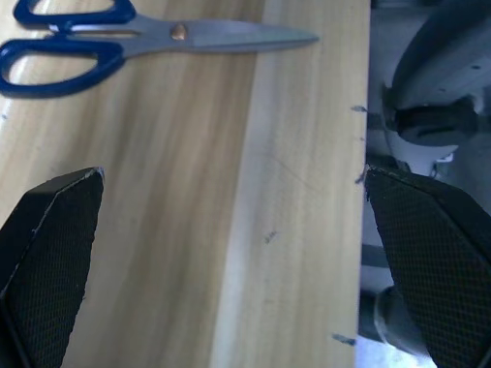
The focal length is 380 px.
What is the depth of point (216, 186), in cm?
18.7
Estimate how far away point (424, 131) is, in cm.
42.8
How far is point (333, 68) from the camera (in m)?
0.196
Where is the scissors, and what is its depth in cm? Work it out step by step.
Pixel: (222, 36)
Edge pixels: (45, 37), (317, 37)
Size in the image = 317 − 45 = 272 px
Real size ≈ 15.6 cm
Distance = focal length × real size ÷ size in the image = 380 × 15.6 ÷ 272 = 21.8 cm
